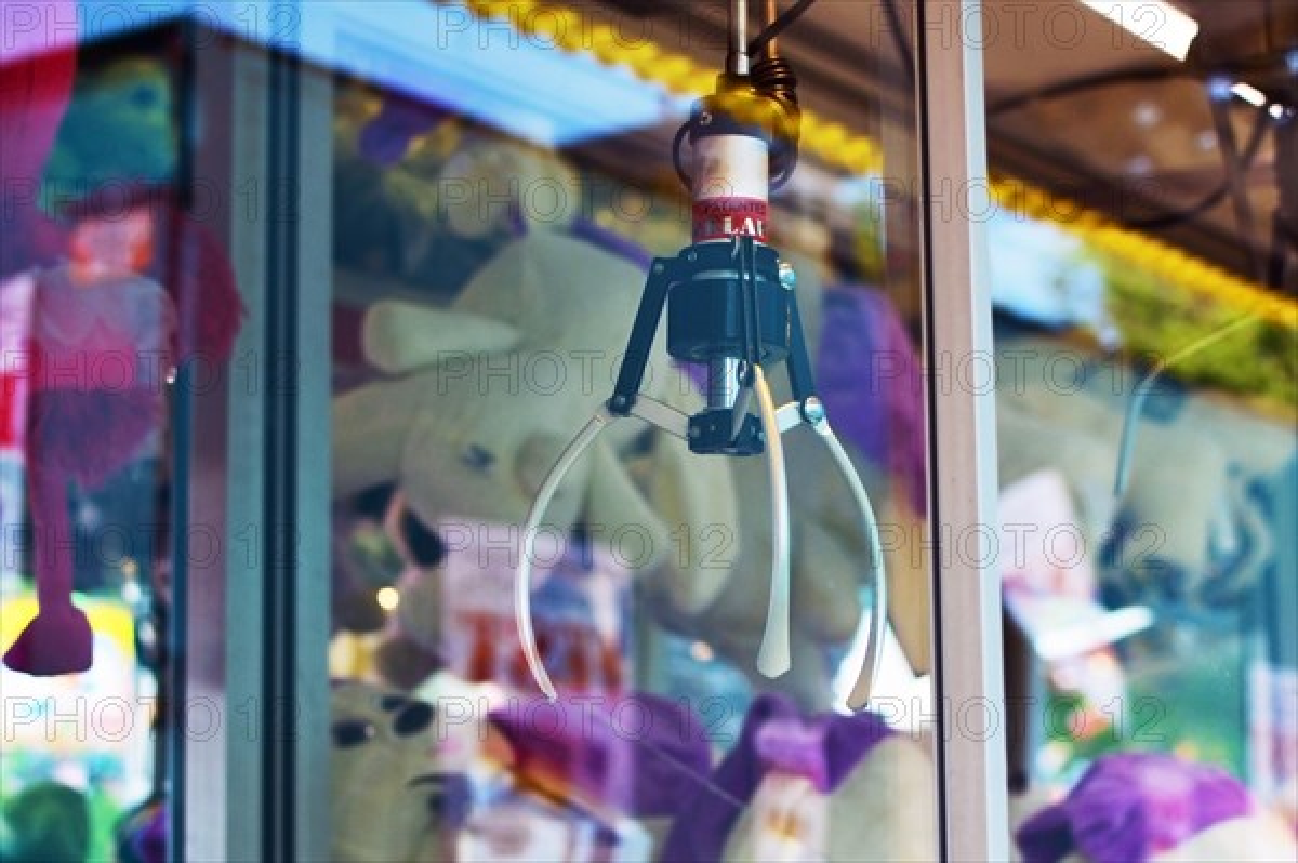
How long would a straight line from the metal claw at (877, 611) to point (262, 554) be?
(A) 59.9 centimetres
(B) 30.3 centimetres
(B)
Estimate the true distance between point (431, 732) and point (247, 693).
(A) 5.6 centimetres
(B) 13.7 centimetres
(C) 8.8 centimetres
(C)
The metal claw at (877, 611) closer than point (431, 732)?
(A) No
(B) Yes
(B)
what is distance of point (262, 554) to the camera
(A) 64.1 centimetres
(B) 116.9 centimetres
(B)
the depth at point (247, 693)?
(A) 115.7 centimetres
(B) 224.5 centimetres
(A)
